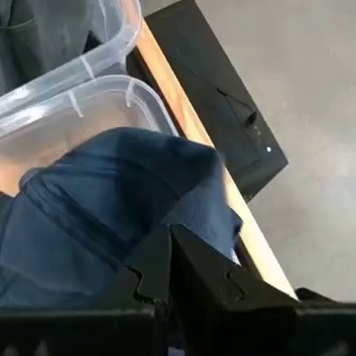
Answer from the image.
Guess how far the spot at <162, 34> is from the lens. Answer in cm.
Roughly 74.9 cm.
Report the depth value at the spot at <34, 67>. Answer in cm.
27.7 cm or so.
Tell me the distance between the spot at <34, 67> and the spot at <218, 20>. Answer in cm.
approx 119.4 cm
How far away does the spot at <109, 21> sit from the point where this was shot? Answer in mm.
215 mm, roughly.
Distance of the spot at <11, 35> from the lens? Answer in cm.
Depth: 27.7 cm.
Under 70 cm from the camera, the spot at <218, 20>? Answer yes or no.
No
